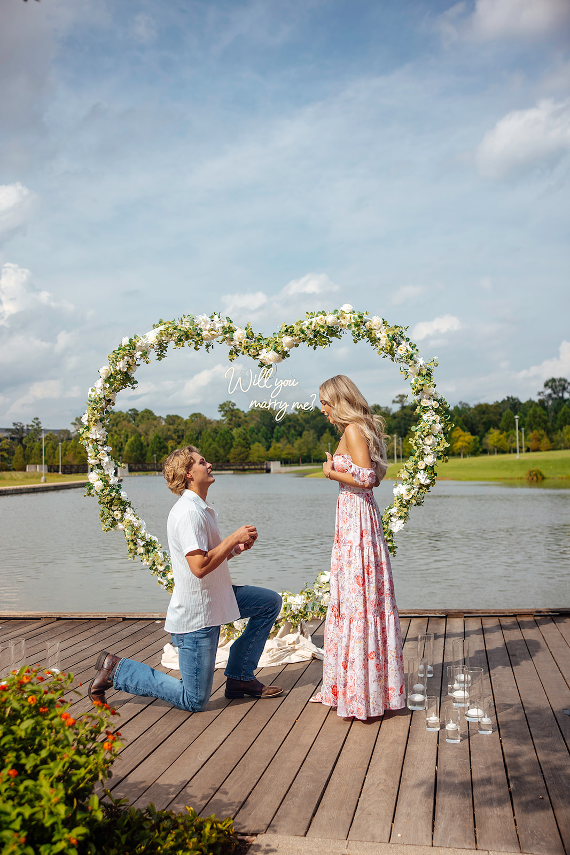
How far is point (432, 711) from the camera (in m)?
3.604
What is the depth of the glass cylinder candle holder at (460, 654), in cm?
496.1
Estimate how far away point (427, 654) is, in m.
5.020
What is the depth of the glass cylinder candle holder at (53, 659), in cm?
401.6
